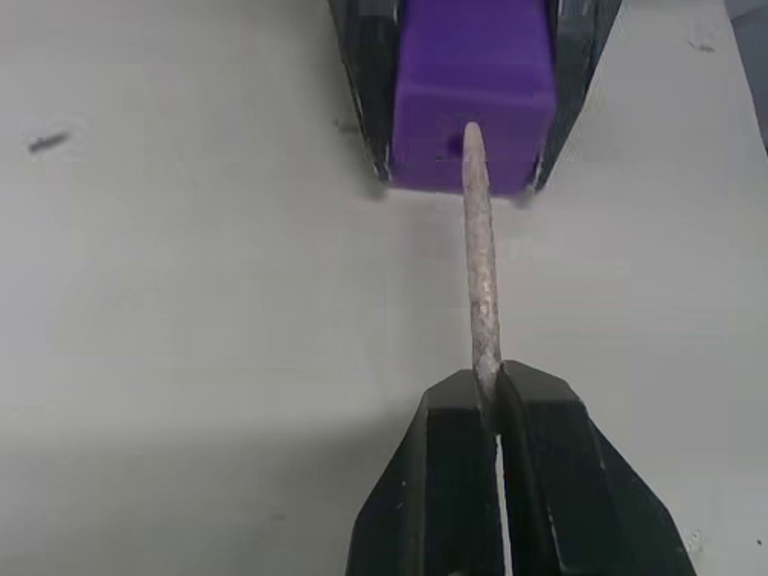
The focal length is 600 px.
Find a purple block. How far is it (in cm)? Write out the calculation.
Location: (474, 51)
Opposite edges: (396, 83), (555, 97)
Span in pixels = √((555 - 396)² + (97 - 83)²) = 160 px
True span ≈ 3.0 cm
Distance from the camera = focal length × true span / span in pixels = 600 × 3.0 / 160 = 11.2 cm
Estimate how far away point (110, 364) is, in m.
0.115
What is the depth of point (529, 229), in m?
0.136
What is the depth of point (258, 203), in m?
0.130
